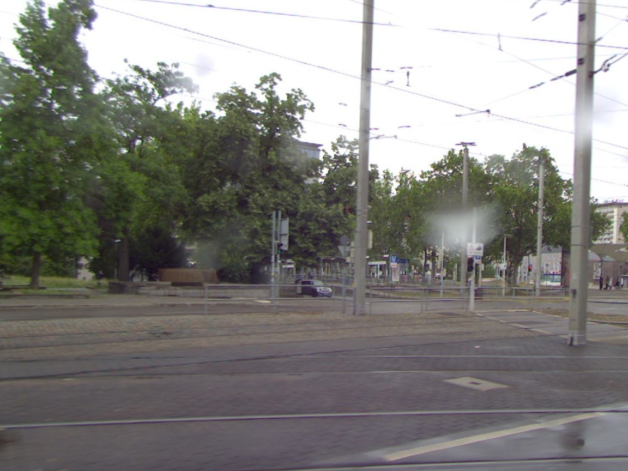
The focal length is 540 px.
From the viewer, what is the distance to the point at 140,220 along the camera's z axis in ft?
147

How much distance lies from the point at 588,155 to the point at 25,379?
36.4ft

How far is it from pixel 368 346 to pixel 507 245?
5003 cm

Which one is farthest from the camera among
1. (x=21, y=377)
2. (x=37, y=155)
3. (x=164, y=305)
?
(x=37, y=155)

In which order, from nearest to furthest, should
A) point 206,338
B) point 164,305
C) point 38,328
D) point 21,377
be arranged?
point 21,377 < point 206,338 < point 38,328 < point 164,305

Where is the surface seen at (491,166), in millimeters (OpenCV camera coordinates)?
(18598, -6948, 55301)

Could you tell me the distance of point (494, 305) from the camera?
22421 millimetres

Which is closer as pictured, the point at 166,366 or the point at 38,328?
the point at 166,366

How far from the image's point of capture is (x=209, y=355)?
9231mm

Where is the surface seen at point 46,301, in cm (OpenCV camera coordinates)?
(-958, 229, 2003)

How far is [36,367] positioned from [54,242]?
17404 mm

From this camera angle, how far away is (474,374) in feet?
25.3

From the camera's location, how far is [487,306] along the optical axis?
69.3ft

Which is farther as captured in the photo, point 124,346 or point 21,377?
point 124,346

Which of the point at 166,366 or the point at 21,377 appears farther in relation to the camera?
the point at 166,366

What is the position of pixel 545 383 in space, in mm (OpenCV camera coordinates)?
(3187, 1947, 7026)

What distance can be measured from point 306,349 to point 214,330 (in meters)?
3.94

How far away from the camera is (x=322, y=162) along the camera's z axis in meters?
38.0

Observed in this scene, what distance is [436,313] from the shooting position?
18.5m

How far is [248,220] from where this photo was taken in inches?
1274

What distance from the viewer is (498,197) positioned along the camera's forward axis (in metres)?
50.4

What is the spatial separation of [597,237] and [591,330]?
5210 cm

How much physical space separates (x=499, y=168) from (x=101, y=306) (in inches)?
1849
